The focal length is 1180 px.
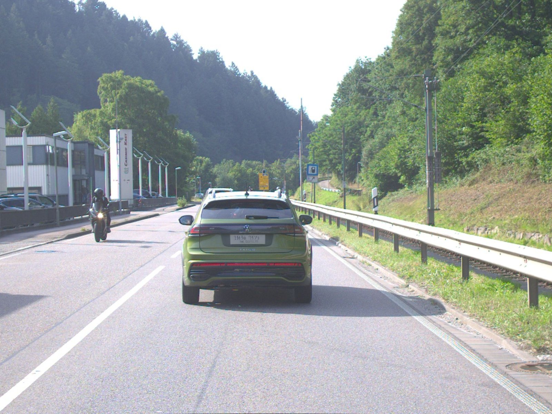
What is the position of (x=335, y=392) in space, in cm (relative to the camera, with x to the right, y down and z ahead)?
(45, 142, 912)

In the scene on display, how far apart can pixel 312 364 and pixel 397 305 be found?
5659mm

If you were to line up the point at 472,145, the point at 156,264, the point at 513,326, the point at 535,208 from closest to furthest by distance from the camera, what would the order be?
the point at 513,326, the point at 156,264, the point at 535,208, the point at 472,145

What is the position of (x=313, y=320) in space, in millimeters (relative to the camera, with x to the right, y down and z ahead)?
(443, 1344, 14140)

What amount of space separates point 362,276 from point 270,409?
12720 mm

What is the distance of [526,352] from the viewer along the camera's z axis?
36.1 feet

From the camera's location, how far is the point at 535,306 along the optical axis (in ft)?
42.5

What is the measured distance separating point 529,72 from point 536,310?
5782cm

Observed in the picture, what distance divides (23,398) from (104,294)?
8762mm

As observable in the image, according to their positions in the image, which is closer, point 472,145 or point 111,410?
point 111,410

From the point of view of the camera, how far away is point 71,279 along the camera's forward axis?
2024cm

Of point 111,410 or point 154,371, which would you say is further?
point 154,371

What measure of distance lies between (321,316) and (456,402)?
19.3 ft

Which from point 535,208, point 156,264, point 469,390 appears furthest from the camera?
point 535,208

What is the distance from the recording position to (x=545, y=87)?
57.0 m

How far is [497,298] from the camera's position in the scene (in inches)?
566

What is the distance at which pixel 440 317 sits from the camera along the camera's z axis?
14.4 metres

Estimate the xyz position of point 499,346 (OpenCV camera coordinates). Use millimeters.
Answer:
(2209, 1372, 11737)

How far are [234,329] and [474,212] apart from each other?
4845 centimetres

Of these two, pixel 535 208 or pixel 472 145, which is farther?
pixel 472 145

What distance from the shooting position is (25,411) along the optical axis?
820 centimetres

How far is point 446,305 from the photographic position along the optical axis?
15555mm

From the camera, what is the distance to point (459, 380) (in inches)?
378
